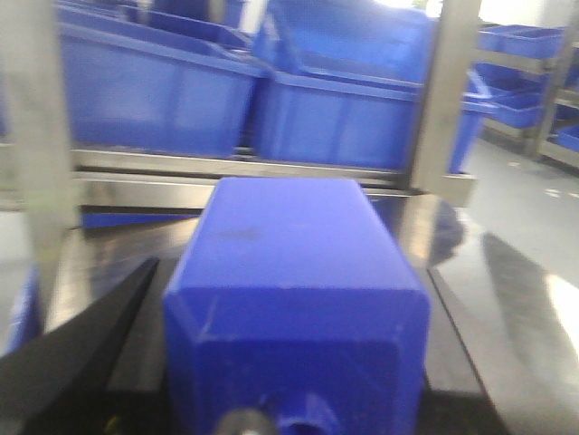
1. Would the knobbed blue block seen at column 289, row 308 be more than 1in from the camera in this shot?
yes
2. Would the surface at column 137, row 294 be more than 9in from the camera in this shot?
no
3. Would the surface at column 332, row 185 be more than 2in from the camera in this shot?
yes
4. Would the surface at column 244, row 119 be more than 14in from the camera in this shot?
yes
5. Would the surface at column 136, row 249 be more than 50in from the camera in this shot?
no
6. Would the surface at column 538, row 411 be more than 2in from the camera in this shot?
yes
